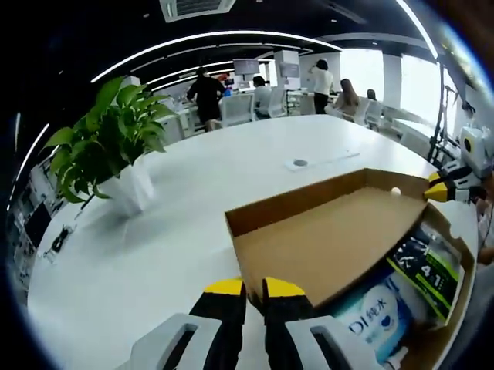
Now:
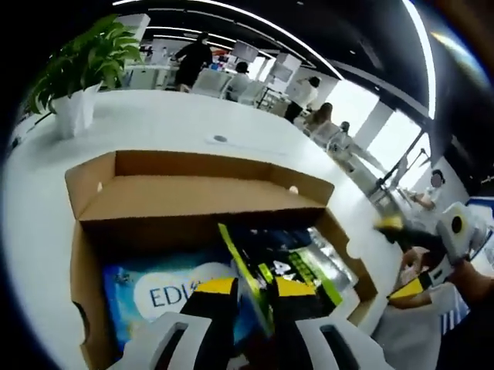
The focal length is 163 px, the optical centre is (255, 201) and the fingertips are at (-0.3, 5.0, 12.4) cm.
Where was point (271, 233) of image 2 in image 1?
[408, 245]
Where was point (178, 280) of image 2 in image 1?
[357, 314]
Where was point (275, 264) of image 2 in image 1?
[423, 270]
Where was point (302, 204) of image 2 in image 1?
[416, 208]
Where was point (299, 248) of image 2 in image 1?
[427, 248]
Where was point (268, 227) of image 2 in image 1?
[404, 240]
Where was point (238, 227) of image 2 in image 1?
[393, 252]
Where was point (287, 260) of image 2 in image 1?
[427, 263]
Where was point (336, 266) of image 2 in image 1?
[447, 250]
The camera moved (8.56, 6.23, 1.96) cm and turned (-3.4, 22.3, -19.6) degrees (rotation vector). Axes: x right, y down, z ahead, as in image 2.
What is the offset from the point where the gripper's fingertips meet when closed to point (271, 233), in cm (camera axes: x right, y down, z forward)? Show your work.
In image 1: (408, 245)
Lens distortion: too large to triangulate
Depth ≈ 17.5 cm
Right of the camera = (x − centre x) × depth ÷ focal length = (271 − 255) × 17.5 ÷ 163 = 1.7 cm
Down from the camera = (y − centre y) × depth ÷ focal length = (233 − 201) × 17.5 ÷ 163 = 3.4 cm
Offset = (right, down, depth) − fingertips = (1.7, 3.4, 17.5) − (-0.3, 5.0, 12.4) = (2.0, -1.6, 5.1) cm
Between the fingers? no
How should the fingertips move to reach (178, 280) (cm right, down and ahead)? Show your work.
In image 1: (357, 314)
Lens distortion: too large to triangulate
Depth ≈ 13.4 cm
Right of the camera ≈ -7.5 cm
Down from the camera ≈ 7.7 cm
Offset = (right, down, depth) − fingertips = (-7.5, 7.7, 13.4) − (-0.3, 5.0, 12.4) = (-7.2, 2.7, 1.0) cm
Between the fingers? no
